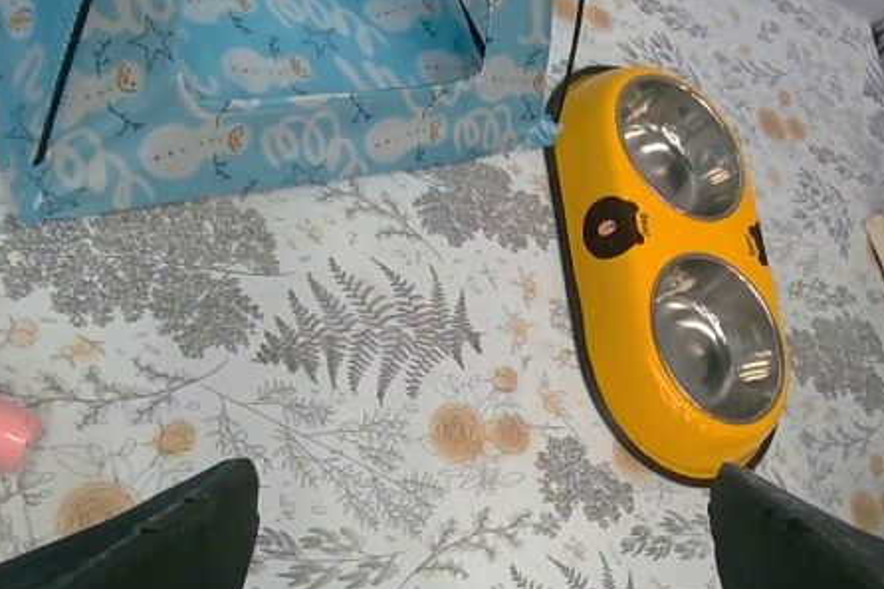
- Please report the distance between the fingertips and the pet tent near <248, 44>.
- roughly 0.449 meters
